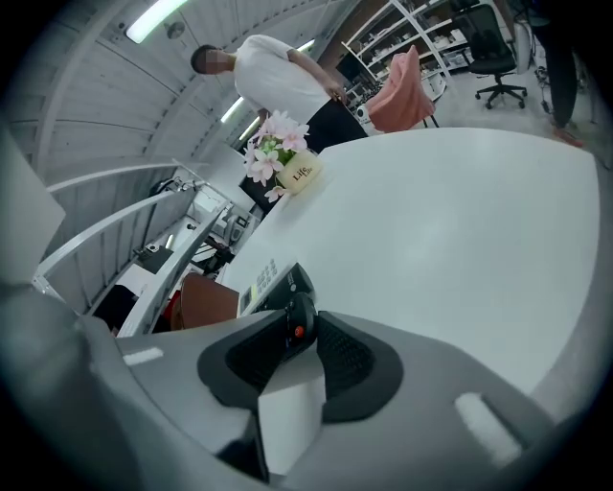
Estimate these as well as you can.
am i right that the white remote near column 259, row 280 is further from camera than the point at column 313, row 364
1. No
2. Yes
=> 2. Yes
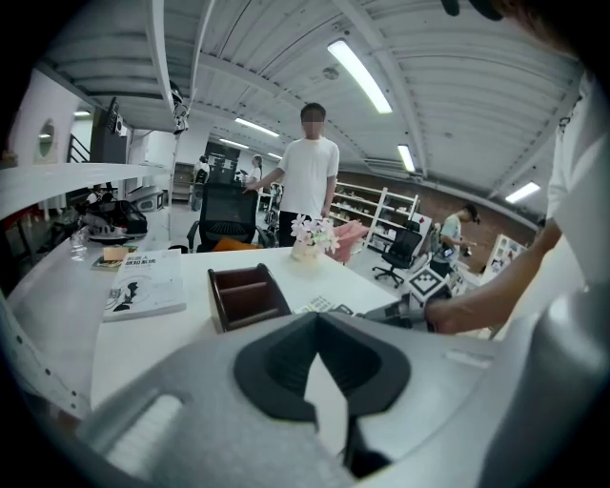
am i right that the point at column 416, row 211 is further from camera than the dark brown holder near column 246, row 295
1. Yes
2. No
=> 1. Yes
